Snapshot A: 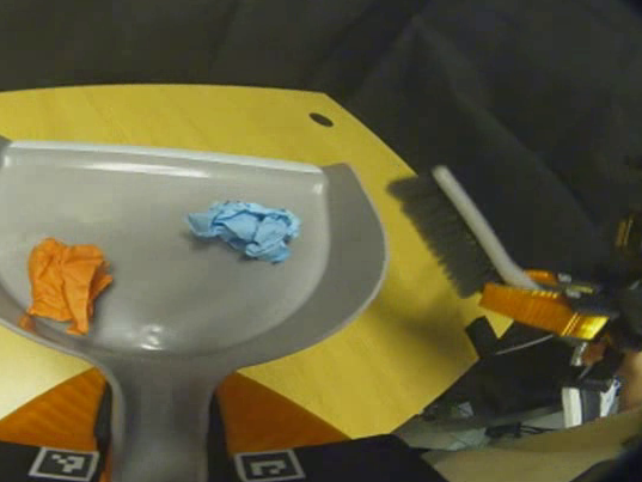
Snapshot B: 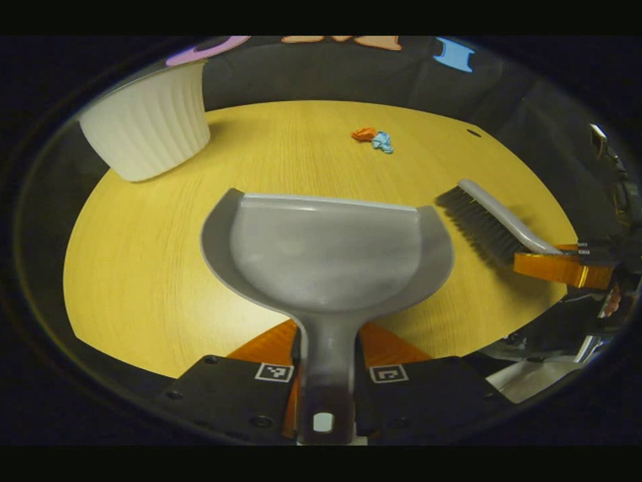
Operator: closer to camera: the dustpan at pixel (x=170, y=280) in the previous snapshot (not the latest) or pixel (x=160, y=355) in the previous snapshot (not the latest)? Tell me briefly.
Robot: Going with pixel (x=160, y=355) in the previous snapshot (not the latest).
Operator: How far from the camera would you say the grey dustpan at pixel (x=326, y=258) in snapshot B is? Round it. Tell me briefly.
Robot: About 18 centimetres.
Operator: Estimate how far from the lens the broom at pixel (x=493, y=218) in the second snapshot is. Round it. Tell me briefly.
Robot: 19 centimetres from the camera.
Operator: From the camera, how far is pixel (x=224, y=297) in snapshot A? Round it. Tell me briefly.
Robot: Roughly 16 centimetres from the viewpoint.
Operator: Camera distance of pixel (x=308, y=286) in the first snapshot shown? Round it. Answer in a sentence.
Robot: The camera is 18 centimetres from pixel (x=308, y=286) in the first snapshot shown.
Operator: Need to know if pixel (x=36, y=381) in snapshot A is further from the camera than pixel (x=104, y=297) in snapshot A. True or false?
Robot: true
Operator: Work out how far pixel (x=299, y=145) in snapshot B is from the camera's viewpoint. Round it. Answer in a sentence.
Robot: I'd estimate 33 centimetres.
